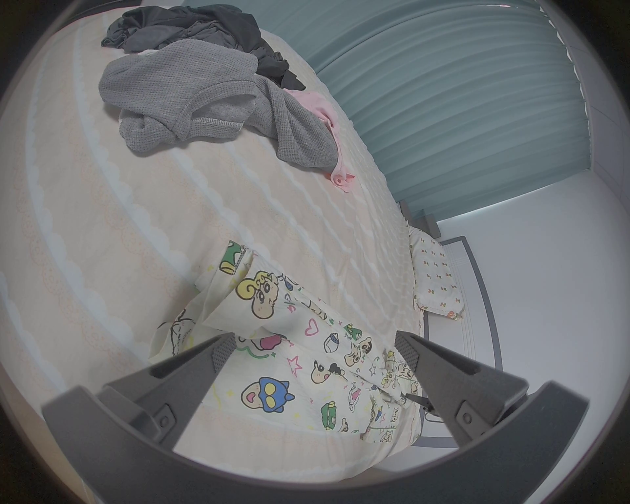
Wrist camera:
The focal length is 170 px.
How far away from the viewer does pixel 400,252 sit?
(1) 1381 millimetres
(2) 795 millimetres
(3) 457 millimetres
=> 2
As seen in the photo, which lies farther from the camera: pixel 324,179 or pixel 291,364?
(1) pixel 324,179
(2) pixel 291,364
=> 1
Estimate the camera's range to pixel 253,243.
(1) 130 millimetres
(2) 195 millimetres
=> 2
